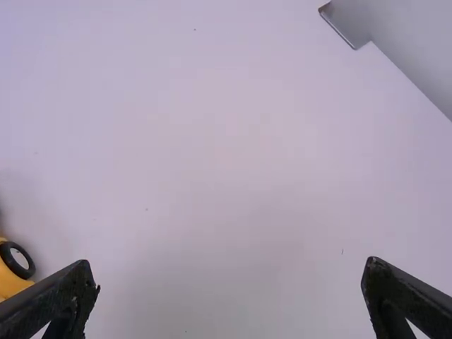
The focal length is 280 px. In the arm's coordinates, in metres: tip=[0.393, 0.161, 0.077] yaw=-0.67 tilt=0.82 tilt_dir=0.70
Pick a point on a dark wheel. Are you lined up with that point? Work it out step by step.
Dark wheel: at (16, 258)
Where the gripper would land if lowered vertically: (197, 274)
Offset right in the image ≈ -0.112 m
Offset up in the image ≈ 0.009 m
Image right, in the arm's axes = (cos(yaw), sin(yaw)) = (cos(-0.67), sin(-0.67)) = (0.784, -0.621)
Image up, in the arm's axes = (-sin(yaw), cos(yaw)) = (0.621, 0.784)
Move = offset right × image right + offset up × image up = -0.112 × (0.784, -0.621) + 0.009 × (0.621, 0.784) = (-0.082, 0.077) m
New position = tip + move = (0.393, 0.161) + (-0.082, 0.077) = (0.311, 0.238) m
Length of the move = √((-0.082)² + 0.077²) = 0.112 m
Lined up (within 0.02 m)? 0.112 ≥ 0.02, so no
